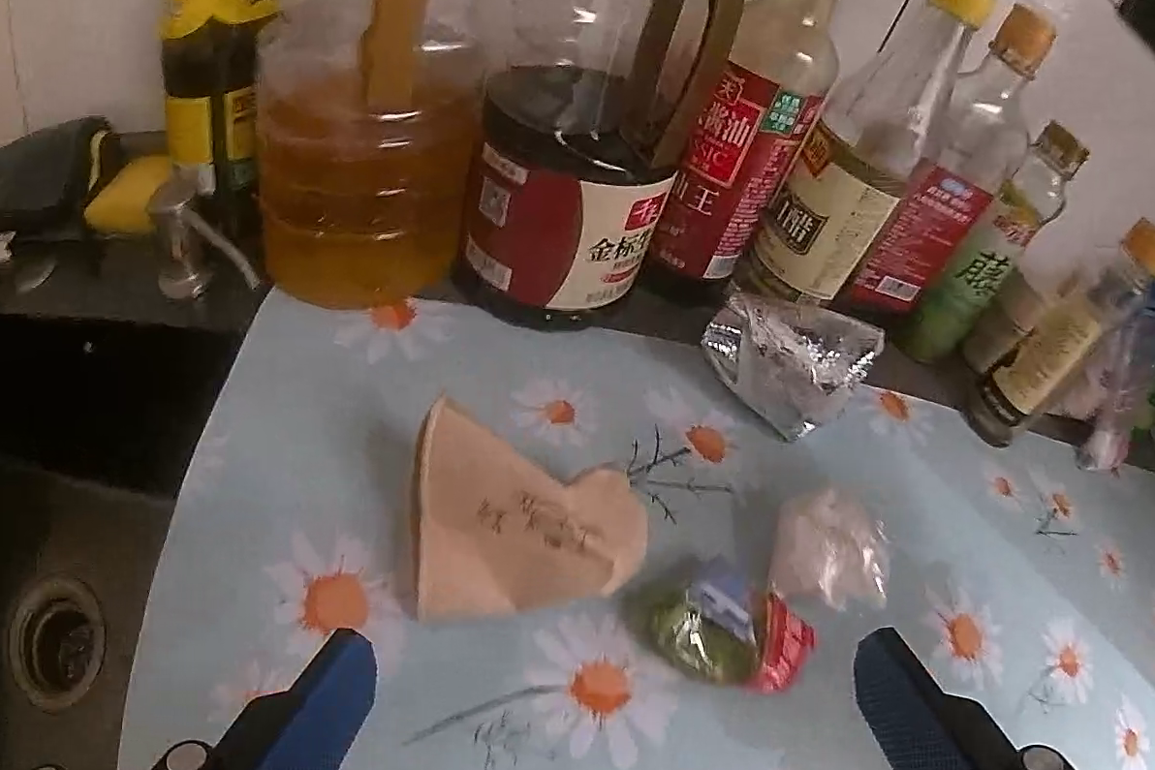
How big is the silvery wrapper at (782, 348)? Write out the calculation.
Physical size ~ 7.7 cm
Endpoints: (724, 307), (851, 397)
Apparent size = sqrt((851 - 724)**2 + (397 - 307)**2) = 156 px
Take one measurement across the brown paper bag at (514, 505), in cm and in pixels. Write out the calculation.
Physical size ~ 8.0 cm
Endpoints: (416, 508), (641, 503)
Apparent size = sqrt((641 - 416)**2 + (508 - 503)**2) = 225 px
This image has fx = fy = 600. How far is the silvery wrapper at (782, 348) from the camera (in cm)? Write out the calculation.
Distance = focal length * physical size / apparent size = 600 * 7.7 / 156 = 29.6 cm
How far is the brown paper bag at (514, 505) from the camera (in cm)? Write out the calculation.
Distance = focal length * physical size / apparent size = 600 * 8.0 / 225 = 21.3 cm
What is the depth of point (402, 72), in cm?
19.0
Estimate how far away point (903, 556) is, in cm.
29.4
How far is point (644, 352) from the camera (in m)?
0.320
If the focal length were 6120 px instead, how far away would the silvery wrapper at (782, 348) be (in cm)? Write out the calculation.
Distance = focal length * physical size / apparent size = 6120 * 7.7 / 156 = 302.1 cm
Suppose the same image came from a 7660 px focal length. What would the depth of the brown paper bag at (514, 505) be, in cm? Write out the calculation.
Distance = focal length * physical size / apparent size = 7660 * 8.0 / 225 = 272.4 cm
